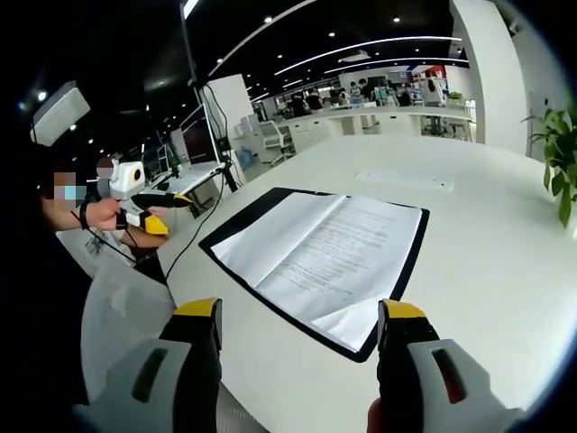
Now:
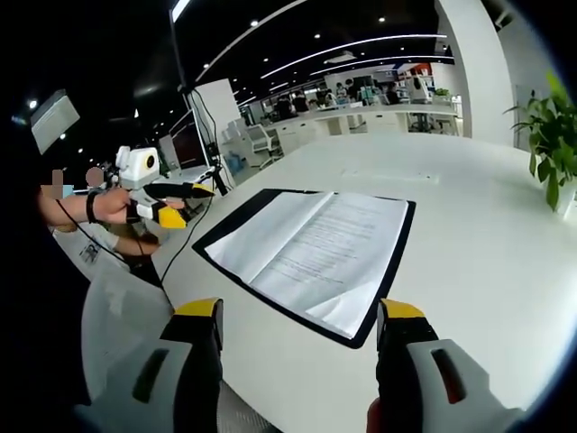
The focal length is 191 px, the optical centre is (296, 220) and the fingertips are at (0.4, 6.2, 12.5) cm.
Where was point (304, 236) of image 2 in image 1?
[313, 241]
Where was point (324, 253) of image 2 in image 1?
[333, 260]
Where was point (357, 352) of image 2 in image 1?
[361, 365]
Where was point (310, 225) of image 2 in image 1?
[320, 230]
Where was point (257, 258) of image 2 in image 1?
[264, 261]
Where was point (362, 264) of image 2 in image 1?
[373, 275]
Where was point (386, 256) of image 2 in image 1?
[397, 267]
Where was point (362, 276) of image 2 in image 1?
[371, 287]
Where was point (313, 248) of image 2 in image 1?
[322, 254]
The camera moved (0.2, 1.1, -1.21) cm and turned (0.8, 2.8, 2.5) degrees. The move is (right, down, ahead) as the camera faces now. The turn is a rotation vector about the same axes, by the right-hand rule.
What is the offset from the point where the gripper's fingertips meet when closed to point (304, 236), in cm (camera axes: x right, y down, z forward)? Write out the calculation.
In image 1: (313, 241)
Lens distortion: small
With the camera's turn undone = (313, 241) rotated by (-0.8, -2.8, -2.5) degrees = (305, 243)
Disparity in y = 243 - 236 = 7 px, too small to triangulate
Depth by eye ≈ 35.6 cm
Right of the camera = (x - centre x) * depth / focal length = (304 - 296) * 35.6 / 191 = 1.5 cm
Down from the camera = (y - centre y) * depth / focal length = (236 - 220) * 35.6 / 191 = 3.0 cm
Offset = (right, down, depth) - fingertips = (1.5, 3.0, 35.6) - (0.4, 6.2, 12.5) = (1.1, -3.2, 23.1) cm
Is that point where the fingertips would close? no
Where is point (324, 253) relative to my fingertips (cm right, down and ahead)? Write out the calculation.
In image 1: (333, 260)
Lens distortion: small
With the camera's turn undone = (333, 260) rotated by (-0.8, -2.8, -2.5) degrees = (325, 261)
Disparity in y = 261 - 253 = 8 px, too small to triangulate
Depth by eye ≈ 30.8 cm
Right of the camera = (x - centre x) * depth / focal length = (324 - 296) * 30.8 / 191 = 4.5 cm
Down from the camera = (y - centre y) * depth / focal length = (253 - 220) * 30.8 / 191 = 5.3 cm
Offset = (right, down, depth) - fingertips = (4.5, 5.3, 30.8) - (0.4, 6.2, 12.5) = (4.1, -0.9, 18.3) cm
Is that point where the fingertips would close? no
